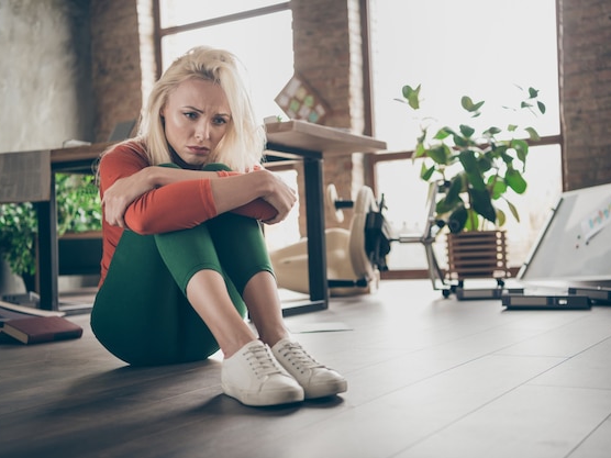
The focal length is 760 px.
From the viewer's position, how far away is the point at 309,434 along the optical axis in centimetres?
113

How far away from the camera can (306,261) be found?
4.38 meters

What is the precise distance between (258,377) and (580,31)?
13.7 feet

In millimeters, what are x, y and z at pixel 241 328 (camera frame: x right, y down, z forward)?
(-120, 187, 1414)

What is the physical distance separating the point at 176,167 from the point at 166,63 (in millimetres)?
5395

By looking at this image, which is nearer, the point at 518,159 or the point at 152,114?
the point at 152,114

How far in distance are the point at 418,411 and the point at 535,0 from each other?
4.74m

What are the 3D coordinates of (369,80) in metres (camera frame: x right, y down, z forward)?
(0.49, -1.13, 5.76)

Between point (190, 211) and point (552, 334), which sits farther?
point (552, 334)

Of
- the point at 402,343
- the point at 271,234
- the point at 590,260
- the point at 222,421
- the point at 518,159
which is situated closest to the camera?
the point at 222,421

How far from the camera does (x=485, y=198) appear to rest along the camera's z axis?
4237 millimetres

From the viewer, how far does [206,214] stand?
58.2 inches

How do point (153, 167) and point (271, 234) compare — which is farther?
point (271, 234)

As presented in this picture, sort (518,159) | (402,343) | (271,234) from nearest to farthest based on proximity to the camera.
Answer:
1. (402,343)
2. (518,159)
3. (271,234)

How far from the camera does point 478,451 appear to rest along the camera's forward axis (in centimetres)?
98

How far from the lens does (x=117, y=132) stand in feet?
12.0

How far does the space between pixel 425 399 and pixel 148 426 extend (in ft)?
1.60

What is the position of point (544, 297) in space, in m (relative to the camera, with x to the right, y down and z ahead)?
(0.94, 0.27, 2.95)

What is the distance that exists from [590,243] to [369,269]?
1157 millimetres

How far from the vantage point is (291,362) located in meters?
1.44

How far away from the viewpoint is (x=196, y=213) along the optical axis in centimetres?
147

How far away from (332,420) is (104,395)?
55cm

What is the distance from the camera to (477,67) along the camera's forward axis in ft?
18.3
